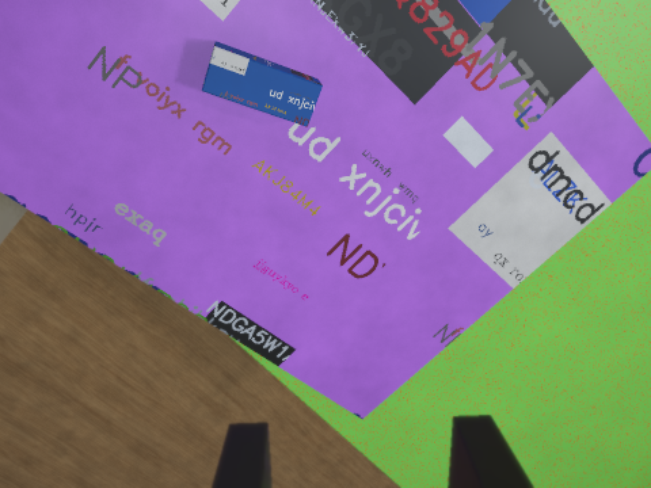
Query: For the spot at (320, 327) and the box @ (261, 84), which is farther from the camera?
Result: spot at (320, 327)
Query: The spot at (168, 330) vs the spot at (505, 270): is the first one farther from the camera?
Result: yes
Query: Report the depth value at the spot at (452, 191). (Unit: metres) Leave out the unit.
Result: 0.456
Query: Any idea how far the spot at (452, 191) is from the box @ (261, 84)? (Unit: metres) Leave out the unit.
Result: 0.183
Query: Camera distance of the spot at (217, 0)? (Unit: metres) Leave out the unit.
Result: 0.364
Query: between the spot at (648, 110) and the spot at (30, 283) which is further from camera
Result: spot at (30, 283)
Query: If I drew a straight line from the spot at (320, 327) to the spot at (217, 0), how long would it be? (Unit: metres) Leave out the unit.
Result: 0.280
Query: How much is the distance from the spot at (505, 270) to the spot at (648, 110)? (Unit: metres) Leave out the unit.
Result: 0.173
